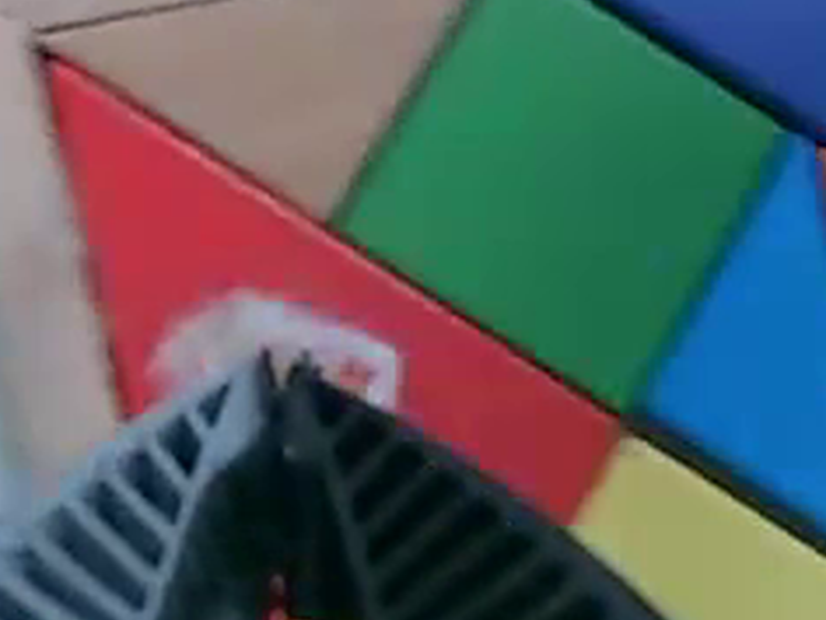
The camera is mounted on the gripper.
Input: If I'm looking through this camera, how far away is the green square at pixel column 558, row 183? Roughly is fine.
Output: 16 cm, roughly.
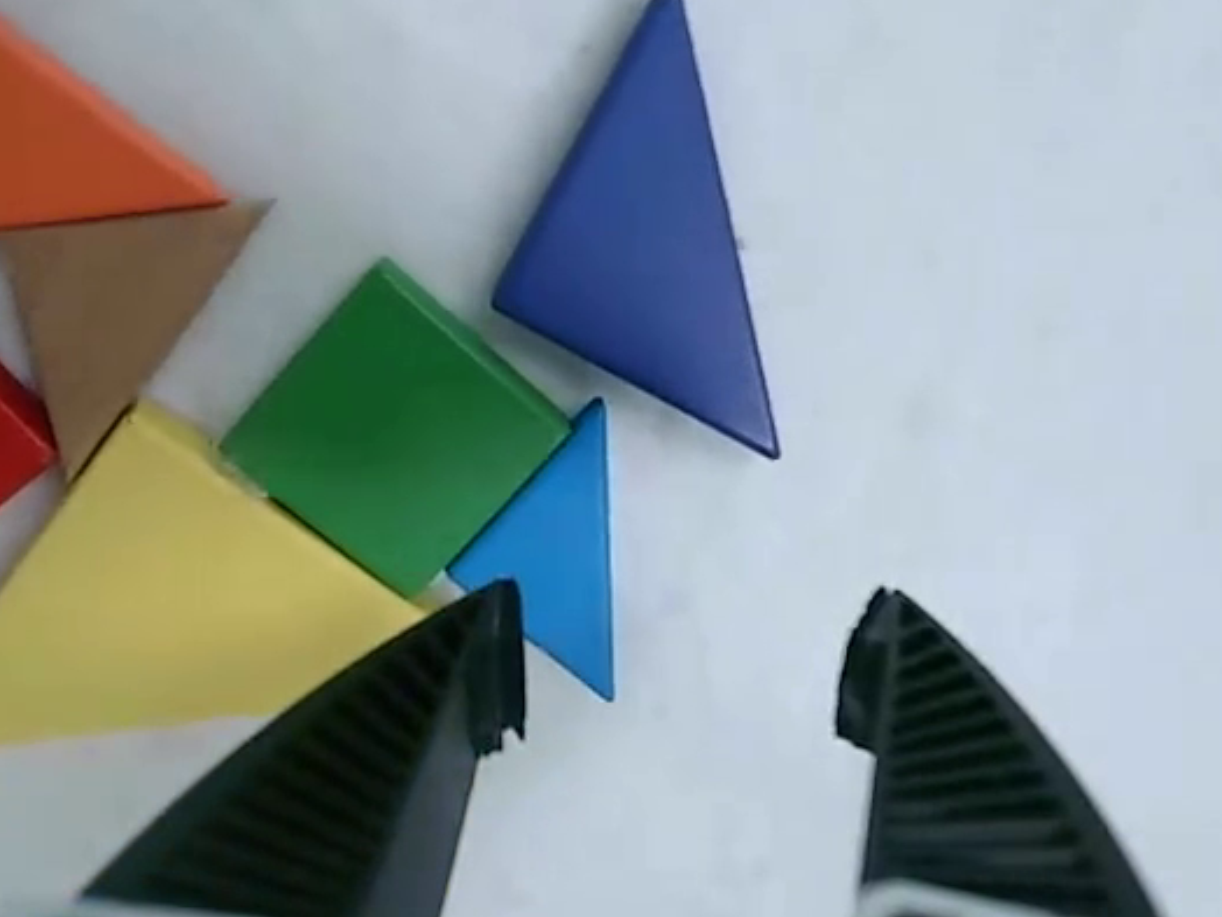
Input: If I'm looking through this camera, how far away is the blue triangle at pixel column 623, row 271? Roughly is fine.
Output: 15 cm, roughly.
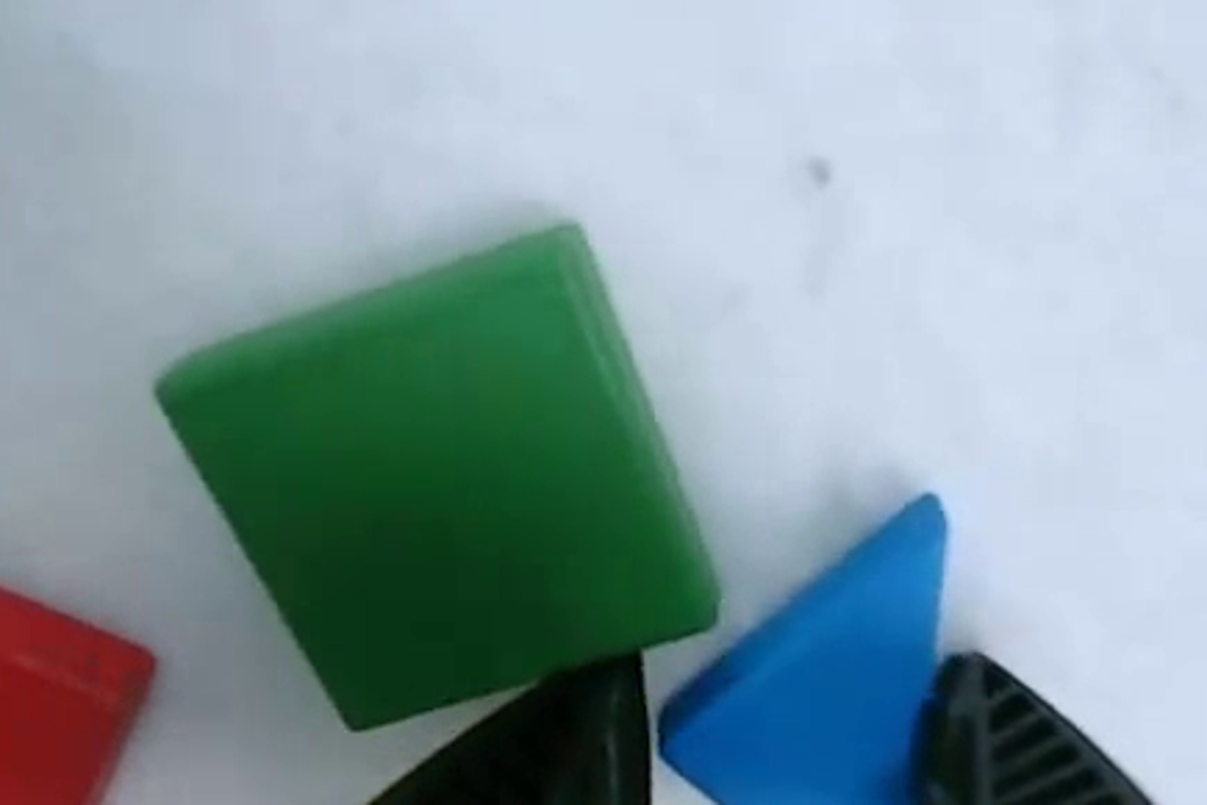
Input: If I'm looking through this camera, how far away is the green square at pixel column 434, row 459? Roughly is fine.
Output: 10 cm, roughly.
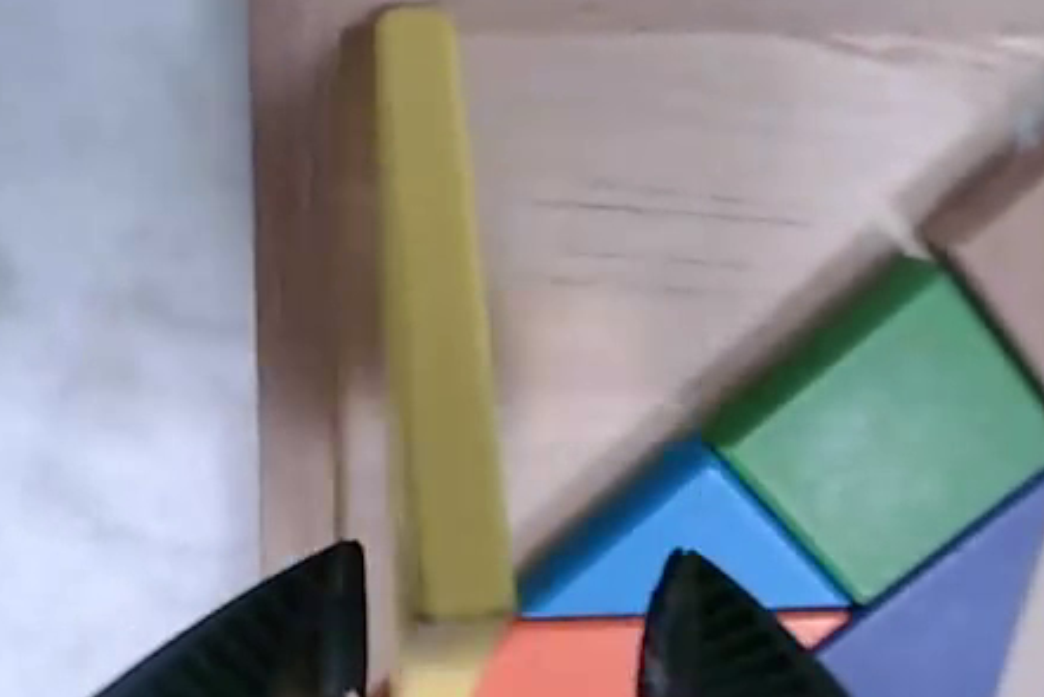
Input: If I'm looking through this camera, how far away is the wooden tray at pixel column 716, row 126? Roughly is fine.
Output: 13 cm, roughly.
